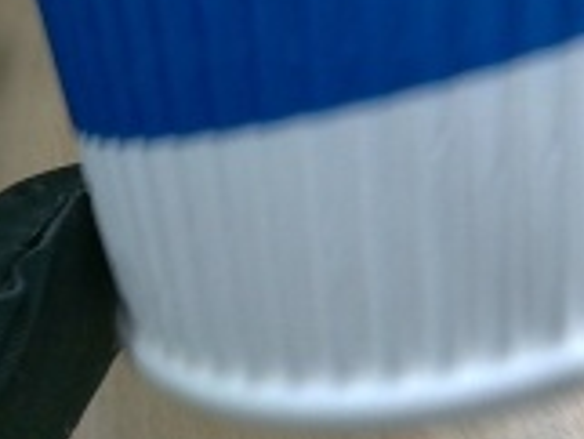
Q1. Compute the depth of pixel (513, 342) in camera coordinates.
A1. 0.067 metres

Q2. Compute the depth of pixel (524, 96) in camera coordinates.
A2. 0.060 metres

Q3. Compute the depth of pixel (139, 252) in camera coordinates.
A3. 0.080 metres

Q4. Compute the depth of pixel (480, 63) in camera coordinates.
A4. 0.060 metres

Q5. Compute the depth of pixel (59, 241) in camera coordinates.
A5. 0.079 metres

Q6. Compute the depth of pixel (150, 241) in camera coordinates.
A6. 0.083 metres

